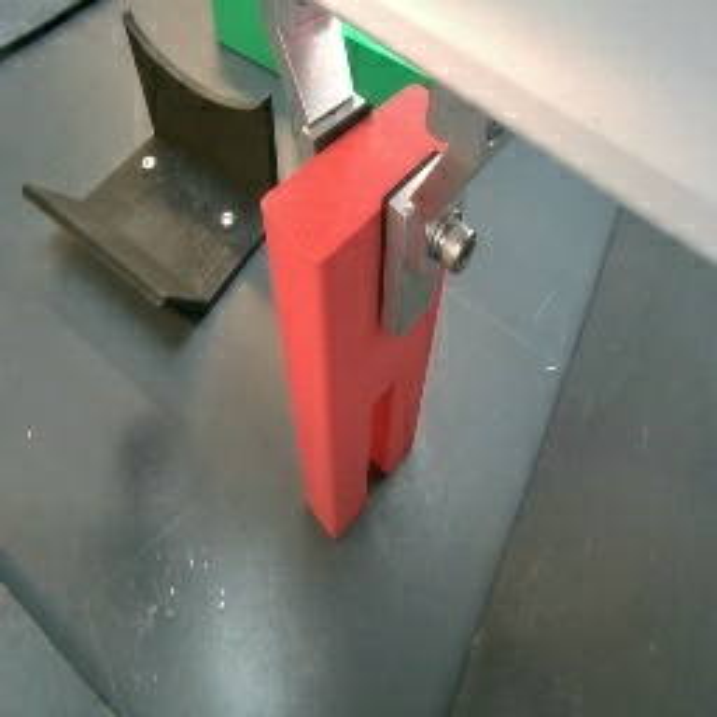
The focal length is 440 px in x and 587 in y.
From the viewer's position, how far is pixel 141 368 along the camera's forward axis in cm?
26.3

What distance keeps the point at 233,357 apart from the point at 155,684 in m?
0.134

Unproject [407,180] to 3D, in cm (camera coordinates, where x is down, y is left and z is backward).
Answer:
(-3.9, -1.7, -12.9)

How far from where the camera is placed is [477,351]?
279 millimetres

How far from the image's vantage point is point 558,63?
0.062 metres

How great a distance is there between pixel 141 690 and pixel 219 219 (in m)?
0.216

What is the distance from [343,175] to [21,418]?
0.229m

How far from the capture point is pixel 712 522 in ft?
0.549

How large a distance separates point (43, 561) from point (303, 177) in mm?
201

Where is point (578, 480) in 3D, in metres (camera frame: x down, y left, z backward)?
(0.046, -0.114, -0.216)

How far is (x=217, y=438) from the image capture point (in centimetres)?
24.7

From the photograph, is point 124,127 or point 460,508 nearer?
point 460,508

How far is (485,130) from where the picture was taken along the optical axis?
3.87 inches

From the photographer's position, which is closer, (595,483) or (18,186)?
(595,483)

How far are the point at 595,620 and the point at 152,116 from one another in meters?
0.362

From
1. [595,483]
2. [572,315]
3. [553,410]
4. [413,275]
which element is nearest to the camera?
[413,275]

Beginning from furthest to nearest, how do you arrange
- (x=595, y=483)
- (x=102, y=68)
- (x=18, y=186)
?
1. (x=102, y=68)
2. (x=18, y=186)
3. (x=595, y=483)

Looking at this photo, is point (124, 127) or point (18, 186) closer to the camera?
point (18, 186)

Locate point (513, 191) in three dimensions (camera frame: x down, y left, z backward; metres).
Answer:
(-0.098, -0.129, -0.342)

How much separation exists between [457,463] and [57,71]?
0.414 meters

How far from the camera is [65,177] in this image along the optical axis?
32.6 cm

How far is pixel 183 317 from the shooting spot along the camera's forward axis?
0.916 ft

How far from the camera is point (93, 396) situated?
254mm
